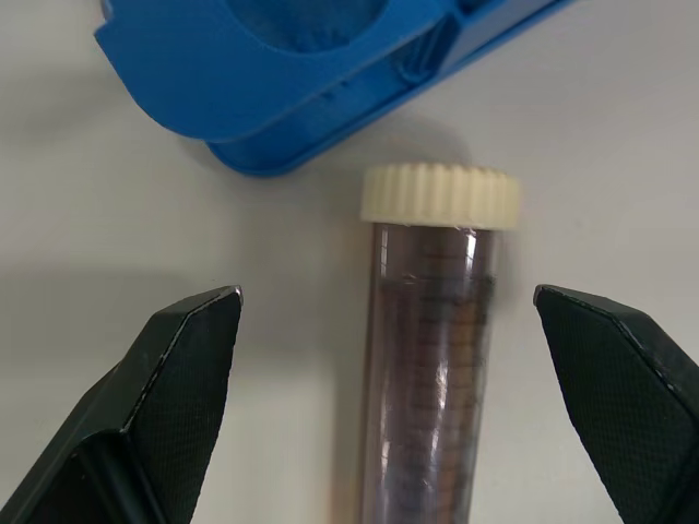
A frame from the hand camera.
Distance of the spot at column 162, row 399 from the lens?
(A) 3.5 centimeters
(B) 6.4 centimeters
(B) 6.4 centimeters
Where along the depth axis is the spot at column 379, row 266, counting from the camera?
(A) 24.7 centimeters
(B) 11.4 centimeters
(B) 11.4 centimeters
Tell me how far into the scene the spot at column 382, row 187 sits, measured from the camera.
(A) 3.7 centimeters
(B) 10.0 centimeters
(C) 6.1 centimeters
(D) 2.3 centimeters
(B) 10.0 centimeters
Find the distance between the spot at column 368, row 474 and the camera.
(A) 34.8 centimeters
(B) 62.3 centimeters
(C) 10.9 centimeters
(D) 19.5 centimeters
(C) 10.9 centimeters
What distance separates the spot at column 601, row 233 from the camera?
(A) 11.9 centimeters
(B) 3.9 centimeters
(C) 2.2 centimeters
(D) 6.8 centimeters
(A) 11.9 centimeters
